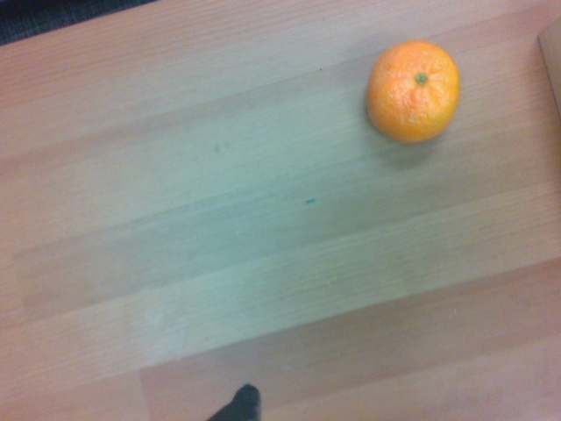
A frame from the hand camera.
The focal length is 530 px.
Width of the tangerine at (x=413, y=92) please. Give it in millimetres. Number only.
50

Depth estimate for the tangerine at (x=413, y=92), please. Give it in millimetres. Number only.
286

